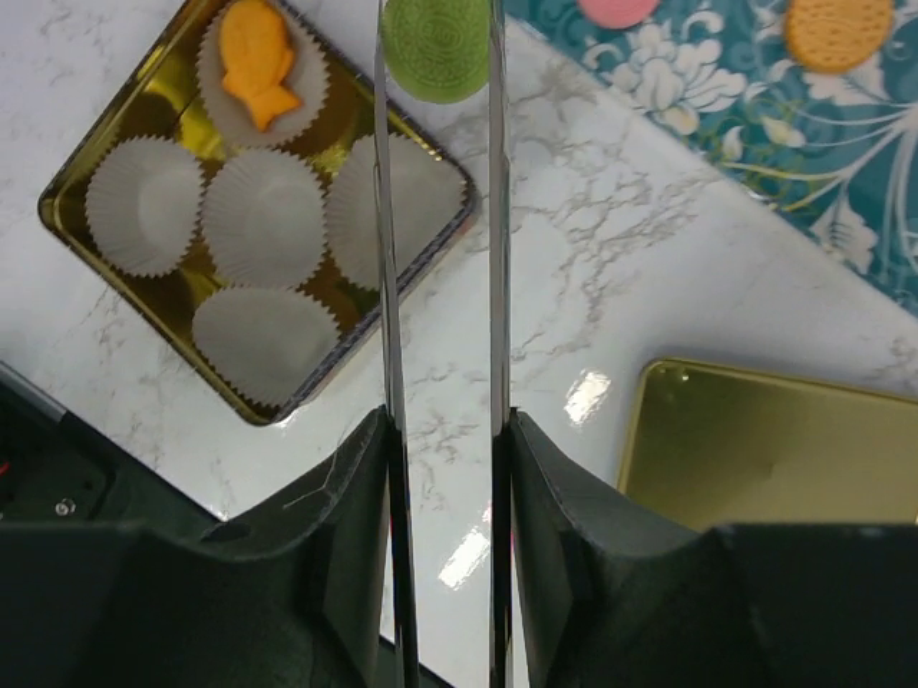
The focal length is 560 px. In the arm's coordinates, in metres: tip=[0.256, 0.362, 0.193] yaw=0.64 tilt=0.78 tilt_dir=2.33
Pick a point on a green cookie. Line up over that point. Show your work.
Green cookie: at (439, 45)
Going straight down, the gripper lands at: (489, 353)
Offset right in the image ~ -0.011 m
Offset up in the image ~ 0.121 m
Image right, in the arm's axes = (cos(yaw), sin(yaw)) = (cos(0.64), sin(0.64)) = (0.802, 0.597)
Image up, in the arm's axes = (-sin(yaw), cos(yaw)) = (-0.597, 0.802)
Move = offset right * image right + offset up * image up = -0.011 * (0.802, 0.597) + 0.121 * (-0.597, 0.802) = (-0.081, 0.090) m
Goal = tip + move = (0.256, 0.362) + (-0.081, 0.090) = (0.175, 0.452) m
Length of the move = sqrt((-0.081)**2 + 0.090**2) = 0.121 m
Lined up to begin with (within 0.02 m)? 0.121 >= 0.02, so no
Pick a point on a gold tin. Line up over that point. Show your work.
Gold tin: at (59, 212)
Going straight down, the gripper lands at: (489, 353)
Offset right in the image ~ -0.227 m
Offset up in the image ~ 0.079 m
Image right, in the arm's axes = (cos(yaw), sin(yaw)) = (cos(0.64), sin(0.64)) = (0.802, 0.597)
Image up, in the arm's axes = (-sin(yaw), cos(yaw)) = (-0.597, 0.802)
Move = offset right * image right + offset up * image up = -0.227 * (0.802, 0.597) + 0.079 * (-0.597, 0.802) = (-0.229, -0.072) m
Goal = tip + move = (0.256, 0.362) + (-0.229, -0.072) = (0.027, 0.290) m
Length of the move = sqrt((-0.229)**2 + (-0.072)**2) = 0.240 m
Lined up to begin with (within 0.02 m)? 0.240 >= 0.02, so no
